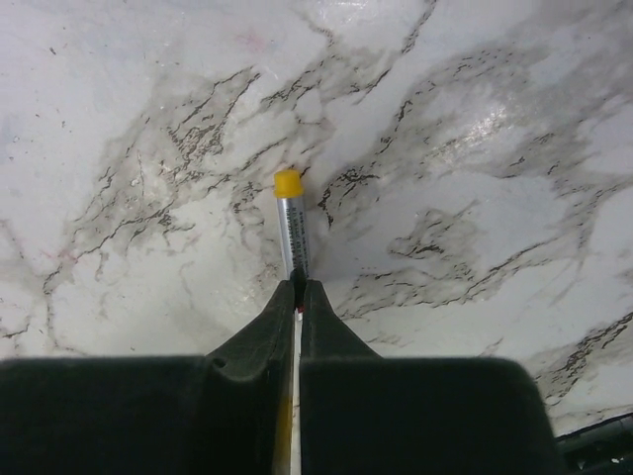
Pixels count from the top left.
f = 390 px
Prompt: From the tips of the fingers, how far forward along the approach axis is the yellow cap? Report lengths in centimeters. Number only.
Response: 2.3

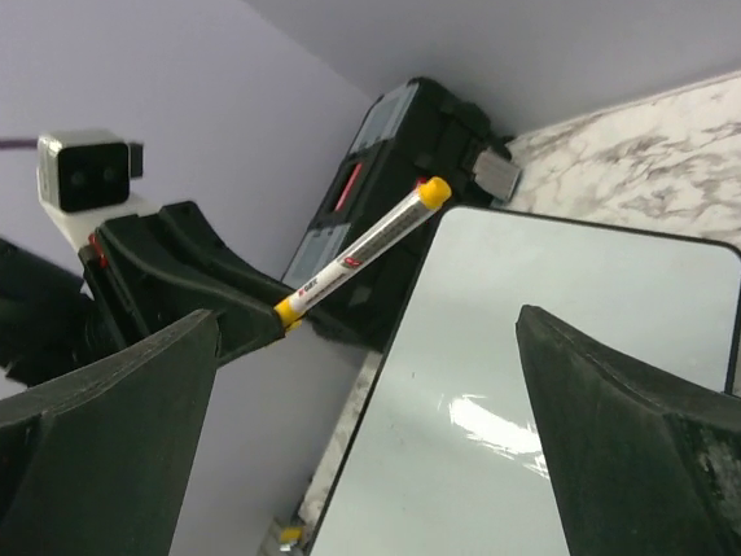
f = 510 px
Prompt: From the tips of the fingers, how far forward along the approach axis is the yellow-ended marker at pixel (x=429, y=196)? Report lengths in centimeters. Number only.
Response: 5.1

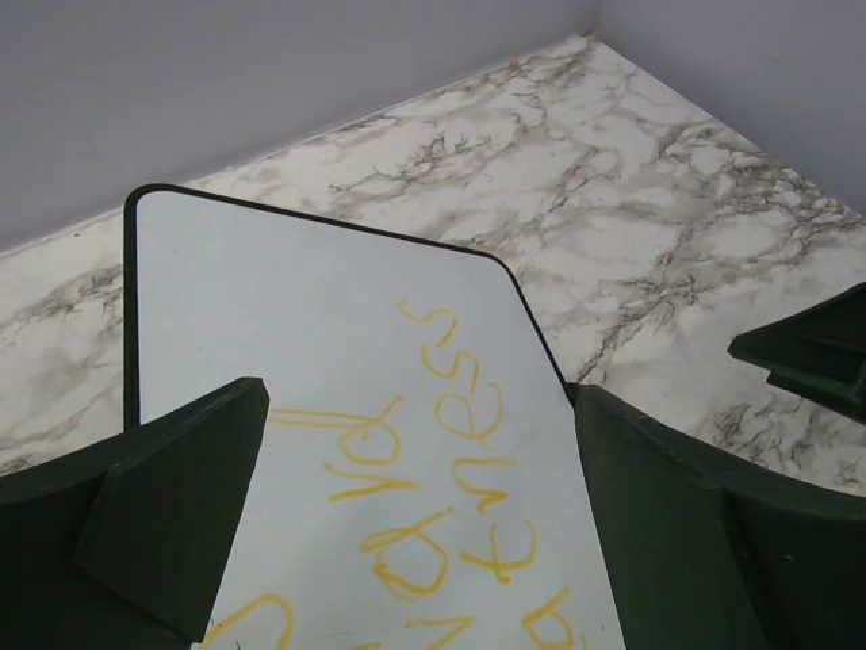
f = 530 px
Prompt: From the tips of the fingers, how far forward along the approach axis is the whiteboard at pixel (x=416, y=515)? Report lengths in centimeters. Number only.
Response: 2.1

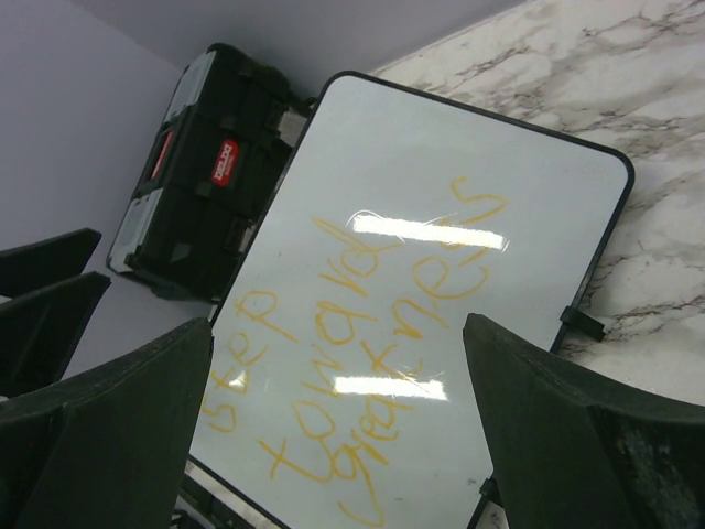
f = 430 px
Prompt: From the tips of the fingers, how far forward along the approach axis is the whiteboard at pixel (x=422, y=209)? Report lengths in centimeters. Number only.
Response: 21.2

